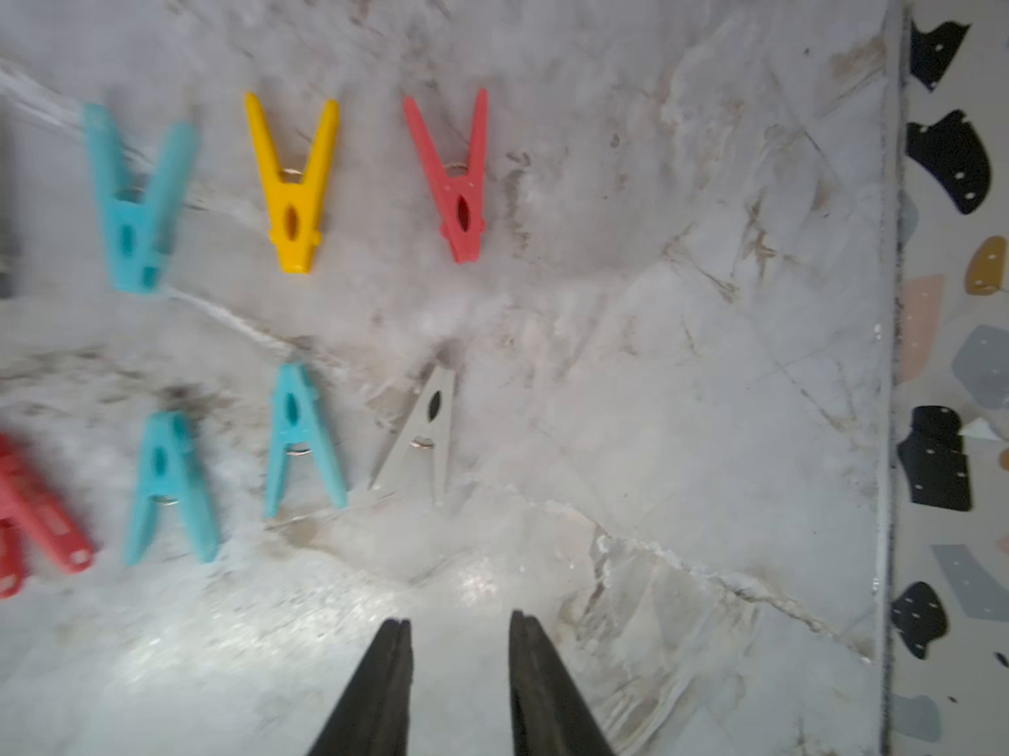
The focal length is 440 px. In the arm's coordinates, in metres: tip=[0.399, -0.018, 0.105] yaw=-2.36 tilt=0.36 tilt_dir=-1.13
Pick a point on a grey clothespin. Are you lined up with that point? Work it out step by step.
Grey clothespin: at (425, 431)
Where the gripper would land: (438, 491)
Offset right in the image ≈ -0.006 m
Offset up in the image ≈ 0.024 m
Image right, in the arm's axes = (cos(yaw), sin(yaw)) = (cos(-2.36), sin(-2.36)) = (-0.710, -0.704)
Image up, in the arm's axes = (-sin(yaw), cos(yaw)) = (0.704, -0.710)
Move = offset right × image right + offset up × image up = -0.006 × (-0.710, -0.704) + 0.024 × (0.704, -0.710) = (0.021, -0.013) m
Goal = tip + move = (0.399, -0.018) + (0.021, -0.013) = (0.420, -0.031) m
Length of the move = √(0.021² + (-0.013)²) = 0.025 m
Lined up (within 0.02 m)? 0.025 ≥ 0.02, so no
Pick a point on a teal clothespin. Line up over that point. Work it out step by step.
Teal clothespin: at (294, 407)
Where the gripper would land: (438, 491)
Offset right in the image ≈ -0.054 m
Offset up in the image ≈ 0.035 m
Image right, in the arm's axes = (cos(yaw), sin(yaw)) = (cos(-2.36), sin(-2.36)) = (-0.710, -0.704)
Image up, in the arm's axes = (-sin(yaw), cos(yaw)) = (0.704, -0.710)
Move = offset right × image right + offset up × image up = -0.054 × (-0.710, -0.704) + 0.035 × (0.704, -0.710) = (0.063, 0.013) m
Goal = tip + move = (0.399, -0.018) + (0.063, 0.013) = (0.462, -0.005) m
Length of the move = √(0.063² + 0.013²) = 0.064 m
Already lined up (within 0.02 m)? 0.064 ≥ 0.02, so no
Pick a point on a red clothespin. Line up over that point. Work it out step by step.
Red clothespin: at (455, 191)
Where the gripper would land: (438, 491)
Offset right in the image ≈ 0.005 m
Offset up in the image ≈ 0.108 m
Image right, in the arm's axes = (cos(yaw), sin(yaw)) = (cos(-2.36), sin(-2.36)) = (-0.710, -0.704)
Image up, in the arm's axes = (-sin(yaw), cos(yaw)) = (0.704, -0.710)
Move = offset right × image right + offset up × image up = 0.005 × (-0.710, -0.704) + 0.108 × (0.704, -0.710) = (0.072, -0.080) m
Goal = tip + move = (0.399, -0.018) + (0.072, -0.080) = (0.471, -0.098) m
Length of the move = √(0.072² + (-0.080)²) = 0.108 m
Already lined up (within 0.02 m)? 0.108 ≥ 0.02, so no
